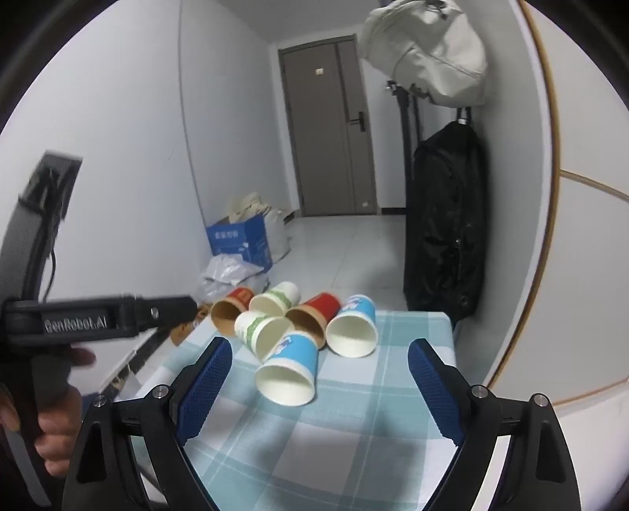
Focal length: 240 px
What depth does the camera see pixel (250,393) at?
Roughly 25.4 cm
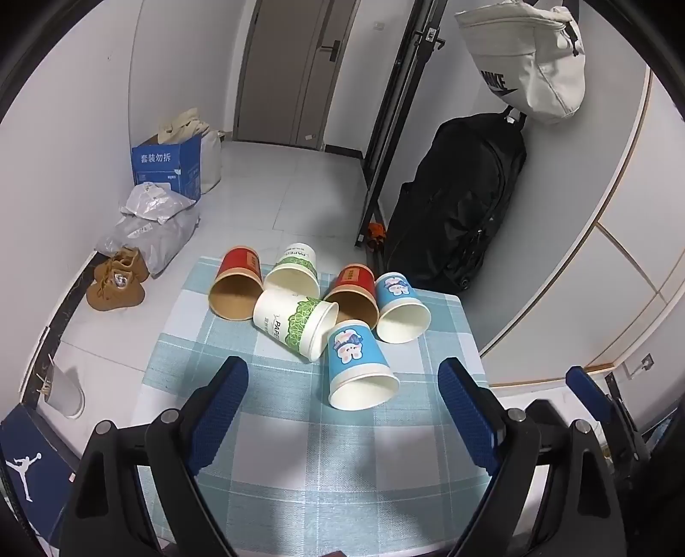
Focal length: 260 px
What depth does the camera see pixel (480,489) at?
Roughly 15.9 cm
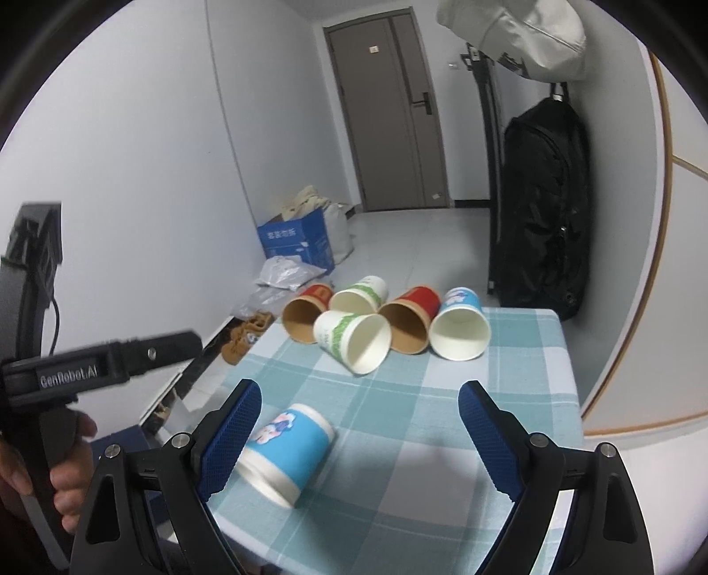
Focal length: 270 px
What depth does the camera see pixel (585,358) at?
Roughly 33.1 cm
